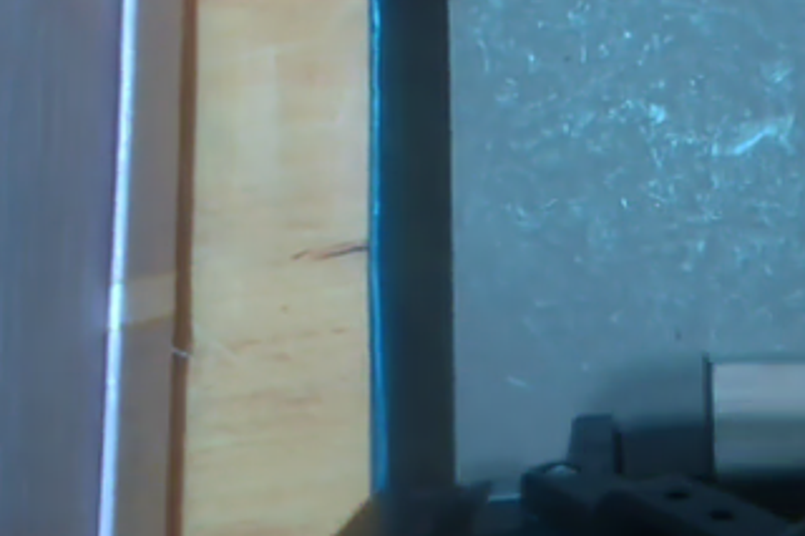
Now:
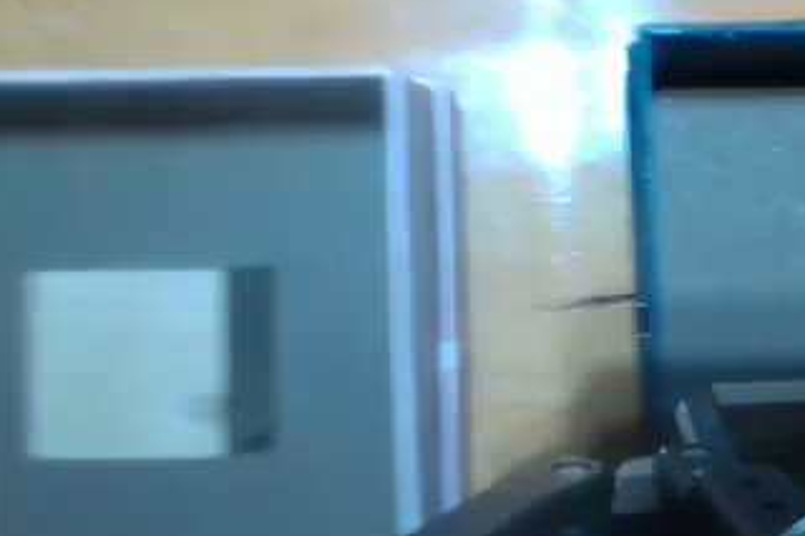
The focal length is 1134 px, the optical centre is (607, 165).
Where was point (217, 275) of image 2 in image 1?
out of view
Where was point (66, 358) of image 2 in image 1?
out of view
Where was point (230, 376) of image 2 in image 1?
out of view
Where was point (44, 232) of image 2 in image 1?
out of view
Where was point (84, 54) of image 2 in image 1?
out of view
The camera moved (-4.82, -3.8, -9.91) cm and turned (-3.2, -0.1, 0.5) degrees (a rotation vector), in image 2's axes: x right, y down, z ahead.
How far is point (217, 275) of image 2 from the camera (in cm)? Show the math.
Match in image 1: out of view, so can't triangulate
Estimated depth ≈ 29.7 cm
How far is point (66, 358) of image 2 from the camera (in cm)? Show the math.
Match in image 1: out of view, so can't triangulate
Estimated depth ≈ 29.6 cm
